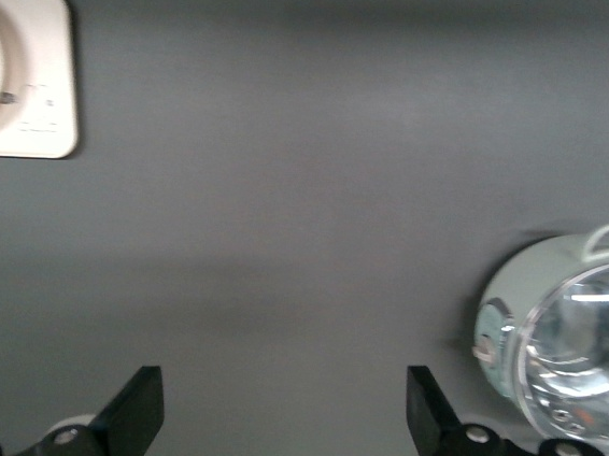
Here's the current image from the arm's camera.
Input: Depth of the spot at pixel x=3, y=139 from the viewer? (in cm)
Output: roughly 58.4 cm
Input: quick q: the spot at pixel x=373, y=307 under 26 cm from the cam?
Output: no
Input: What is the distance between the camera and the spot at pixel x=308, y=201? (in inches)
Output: roughly 22.5 in
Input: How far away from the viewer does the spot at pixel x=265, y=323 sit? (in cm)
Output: roughly 61.0 cm
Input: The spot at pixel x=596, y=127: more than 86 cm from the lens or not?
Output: no
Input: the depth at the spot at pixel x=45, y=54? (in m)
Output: roughly 0.559 m
